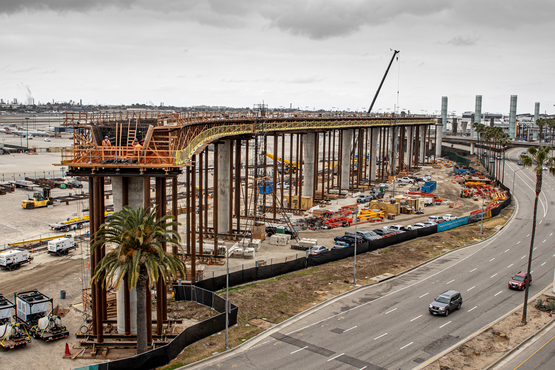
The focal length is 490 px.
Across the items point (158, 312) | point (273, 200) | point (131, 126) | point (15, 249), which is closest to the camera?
point (158, 312)

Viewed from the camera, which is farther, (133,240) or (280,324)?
(280,324)

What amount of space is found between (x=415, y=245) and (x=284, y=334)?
109 feet

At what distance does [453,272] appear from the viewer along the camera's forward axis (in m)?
53.5

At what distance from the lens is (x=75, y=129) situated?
3916 centimetres

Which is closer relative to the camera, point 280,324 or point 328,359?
point 328,359

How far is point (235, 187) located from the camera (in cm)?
6706

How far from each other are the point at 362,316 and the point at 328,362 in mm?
9288

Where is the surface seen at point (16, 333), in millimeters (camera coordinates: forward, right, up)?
(34438, -18521, -10548)

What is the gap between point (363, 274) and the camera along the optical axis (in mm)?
51844

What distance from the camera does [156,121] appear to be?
1748 inches

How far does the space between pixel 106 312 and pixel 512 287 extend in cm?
3757

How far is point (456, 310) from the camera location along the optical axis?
138ft

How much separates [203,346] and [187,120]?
25512 mm

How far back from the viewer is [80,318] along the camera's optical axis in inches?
1545

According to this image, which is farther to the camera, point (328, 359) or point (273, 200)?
point (273, 200)

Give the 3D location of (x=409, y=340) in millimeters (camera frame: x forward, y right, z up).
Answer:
(35750, 9738, -11419)

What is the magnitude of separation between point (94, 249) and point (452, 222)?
58.2 metres

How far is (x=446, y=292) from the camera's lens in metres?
42.4

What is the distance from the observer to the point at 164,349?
31.3 meters

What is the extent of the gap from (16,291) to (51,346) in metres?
14.1

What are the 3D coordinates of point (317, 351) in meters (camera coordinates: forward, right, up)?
(33.62, 2.79, -11.52)

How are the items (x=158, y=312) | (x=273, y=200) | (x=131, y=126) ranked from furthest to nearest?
(x=273, y=200), (x=131, y=126), (x=158, y=312)
